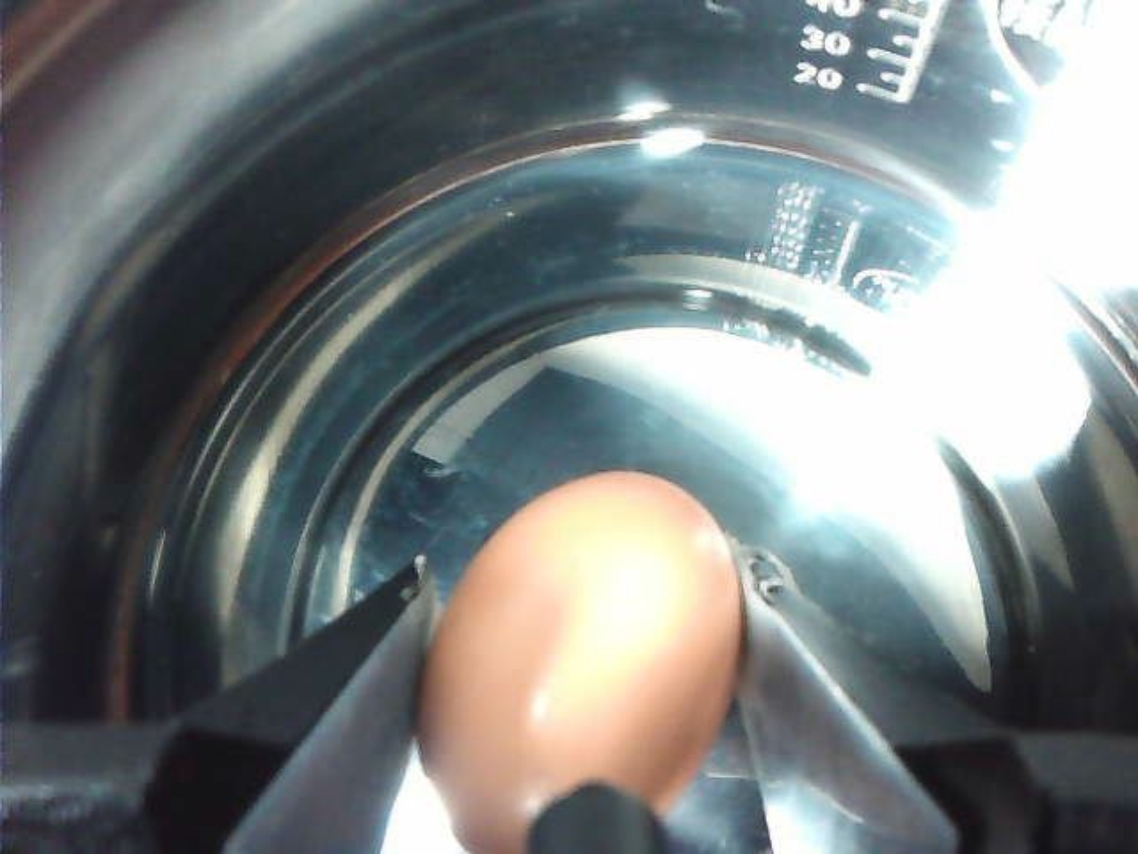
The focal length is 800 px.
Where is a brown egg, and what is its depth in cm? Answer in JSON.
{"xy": [584, 623], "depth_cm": 10.0}
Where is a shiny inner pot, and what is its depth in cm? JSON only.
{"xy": [267, 356], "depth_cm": 14.3}
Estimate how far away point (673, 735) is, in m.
0.099
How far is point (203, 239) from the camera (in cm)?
11.9
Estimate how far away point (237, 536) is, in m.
0.150
